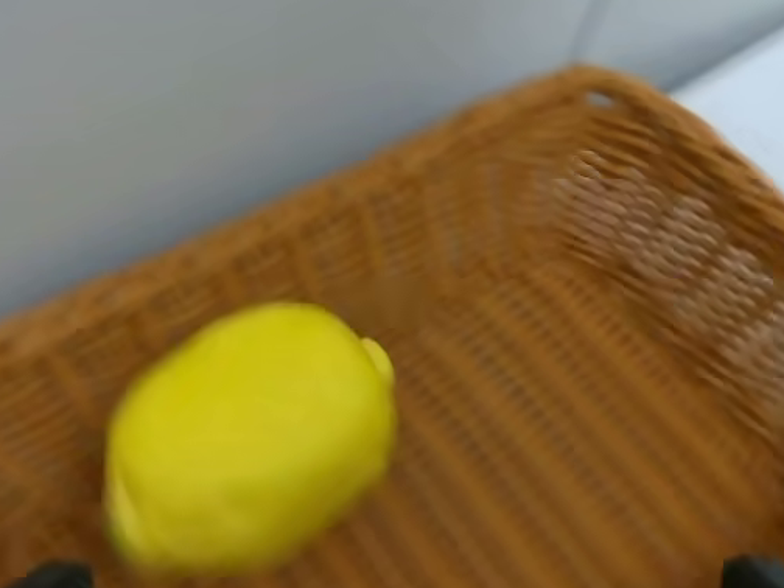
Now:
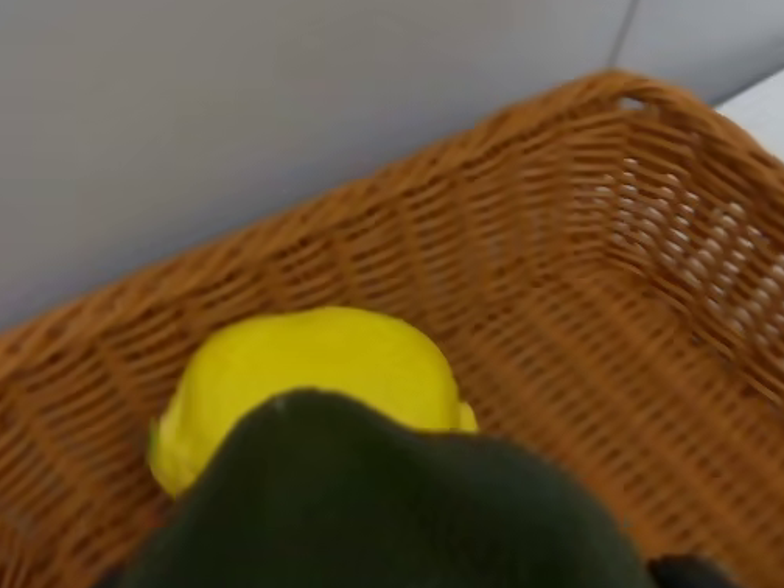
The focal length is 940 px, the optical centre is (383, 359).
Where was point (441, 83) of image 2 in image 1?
[405, 79]
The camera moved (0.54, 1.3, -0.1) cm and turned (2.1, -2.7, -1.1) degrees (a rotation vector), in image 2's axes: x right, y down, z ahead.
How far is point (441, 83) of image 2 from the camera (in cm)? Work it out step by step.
Match in image 1: (405, 79)
Lens distortion: small
With the camera's turn undone = (405, 79) rotated by (-2.1, 2.7, 1.1) degrees = (454, 116)
Parallax in y = 116 − 83 = 33 px
Pixels from centre = 116 − 359 = -243 px
Depth = (focal length × move down − pixels from centre × move ahead) ÷ parallax = (940 × 1.3 − (-243) × (-0.1)) ÷ 33 = (1222 − 24.3) ÷ 33 = 1197.7 ÷ 33 = 36.3 cm
